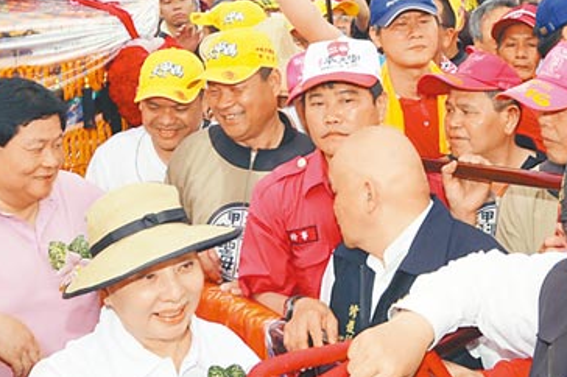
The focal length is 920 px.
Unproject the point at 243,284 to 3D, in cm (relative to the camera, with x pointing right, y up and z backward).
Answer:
(-12, -29, -277)

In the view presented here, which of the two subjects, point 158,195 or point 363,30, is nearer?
point 158,195

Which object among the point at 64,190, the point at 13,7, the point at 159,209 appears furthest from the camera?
the point at 13,7

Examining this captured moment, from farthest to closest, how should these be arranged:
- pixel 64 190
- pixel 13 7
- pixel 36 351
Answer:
pixel 13 7, pixel 64 190, pixel 36 351

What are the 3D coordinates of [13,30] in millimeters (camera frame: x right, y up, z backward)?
(-988, 579, -3277)

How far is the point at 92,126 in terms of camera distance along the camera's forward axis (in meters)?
3.75

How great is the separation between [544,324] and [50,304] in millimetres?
1533

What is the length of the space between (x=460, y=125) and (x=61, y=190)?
52.4 inches

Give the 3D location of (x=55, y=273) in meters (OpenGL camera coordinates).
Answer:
(-0.68, -0.25, -2.70)

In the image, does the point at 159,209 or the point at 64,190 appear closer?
the point at 159,209

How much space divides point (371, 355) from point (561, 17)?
3196 mm

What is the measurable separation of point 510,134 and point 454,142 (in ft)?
0.61

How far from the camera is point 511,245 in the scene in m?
2.75

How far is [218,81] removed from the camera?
126 inches

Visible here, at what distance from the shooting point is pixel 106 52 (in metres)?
3.63

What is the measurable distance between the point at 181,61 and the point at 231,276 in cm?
89

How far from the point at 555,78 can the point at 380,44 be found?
3.49 feet

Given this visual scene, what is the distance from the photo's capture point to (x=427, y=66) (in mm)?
3685

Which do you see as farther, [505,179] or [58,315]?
[58,315]

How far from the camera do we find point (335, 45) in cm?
284

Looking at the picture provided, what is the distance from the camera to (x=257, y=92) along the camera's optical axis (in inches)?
126

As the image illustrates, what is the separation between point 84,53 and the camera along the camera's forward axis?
353 cm

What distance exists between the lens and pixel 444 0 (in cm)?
460
